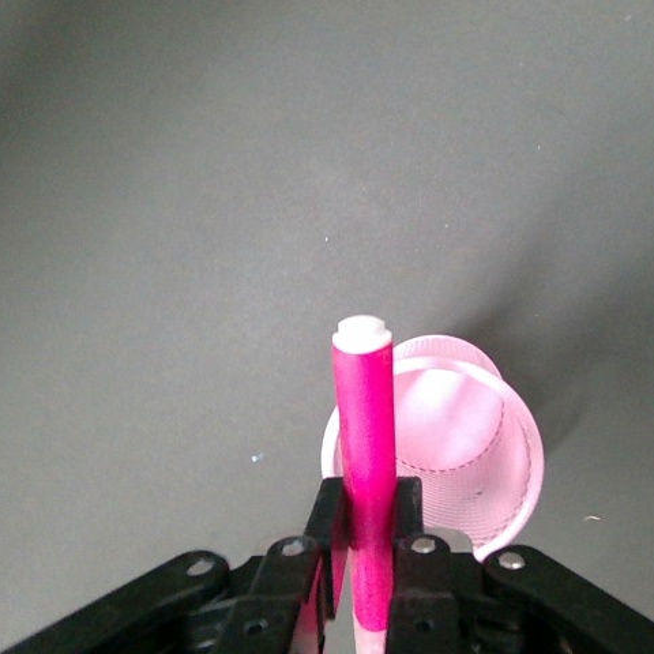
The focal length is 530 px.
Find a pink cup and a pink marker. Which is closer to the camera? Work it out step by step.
Pink cup: at (466, 432), depth ≈ 30.2 cm
Pink marker: at (361, 341), depth ≈ 13.3 cm
Depths: 13.3 < 30.2
Closer: pink marker
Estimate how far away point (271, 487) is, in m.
0.32
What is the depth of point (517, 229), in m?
0.29
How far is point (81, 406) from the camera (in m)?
0.32
